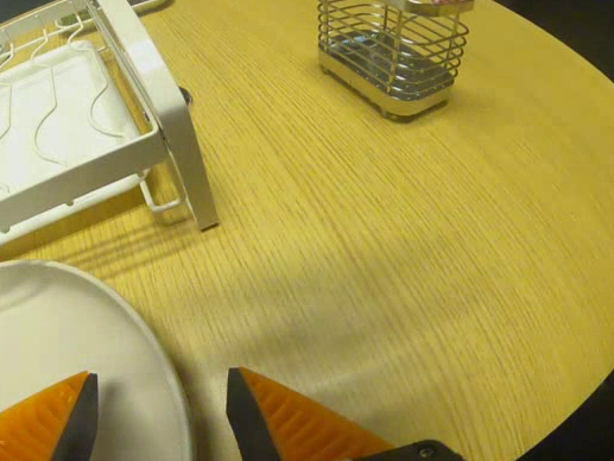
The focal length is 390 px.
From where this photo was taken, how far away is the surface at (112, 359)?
That's 13.9 cm.

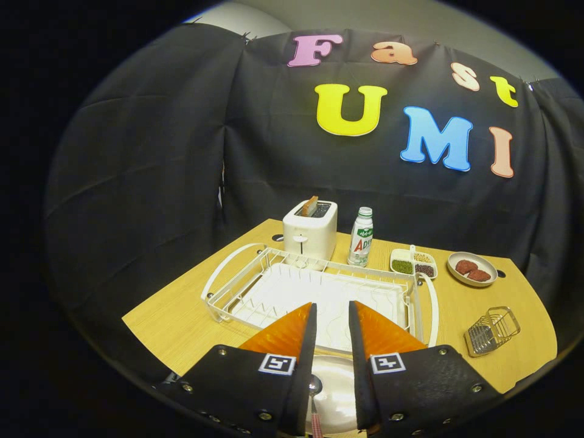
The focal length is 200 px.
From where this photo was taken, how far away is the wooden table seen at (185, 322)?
That's 32.7 cm.

